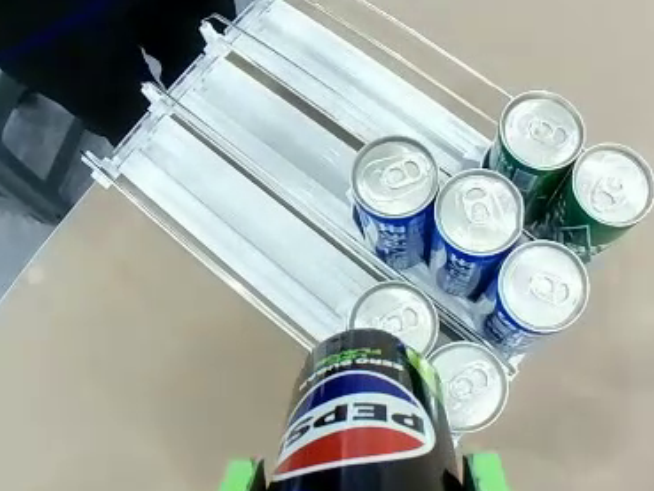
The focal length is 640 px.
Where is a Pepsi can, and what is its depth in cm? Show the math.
Location: (479, 208)
Opposite edges: (434, 230), (517, 236)
Span in pixels = sqrt((517 - 434)^2 + (236 - 230)^2) = 83 px
Real span ≈ 4.7 cm
Depth = focal length * real span / span in pixels = 640 * 4.7 / 83 = 36.2 cm
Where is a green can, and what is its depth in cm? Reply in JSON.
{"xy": [605, 199], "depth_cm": 35.0}
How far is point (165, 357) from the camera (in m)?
0.49
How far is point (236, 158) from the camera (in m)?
0.52
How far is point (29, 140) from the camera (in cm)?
150.3
